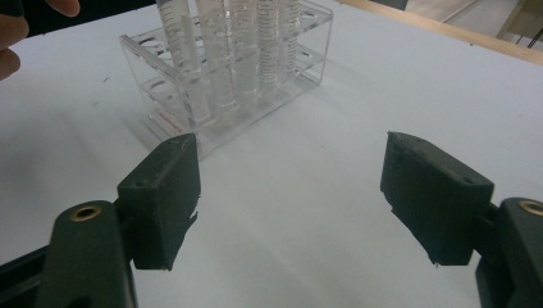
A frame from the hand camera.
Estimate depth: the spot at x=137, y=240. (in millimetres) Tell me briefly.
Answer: Depth: 73 millimeters.
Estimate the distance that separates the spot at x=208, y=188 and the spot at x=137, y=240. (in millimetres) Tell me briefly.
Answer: Somewhere around 130 millimeters.
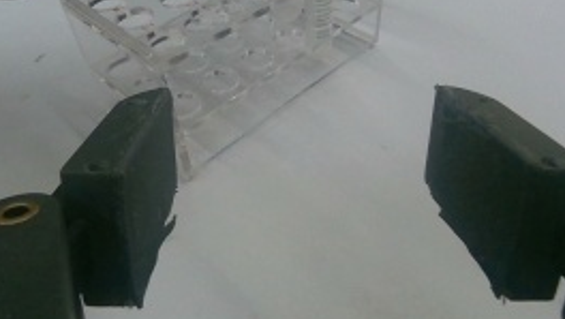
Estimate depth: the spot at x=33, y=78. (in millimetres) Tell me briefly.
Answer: Depth: 294 millimeters.
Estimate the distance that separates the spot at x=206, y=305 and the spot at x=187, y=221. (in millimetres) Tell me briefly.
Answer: Somewhere around 42 millimeters.
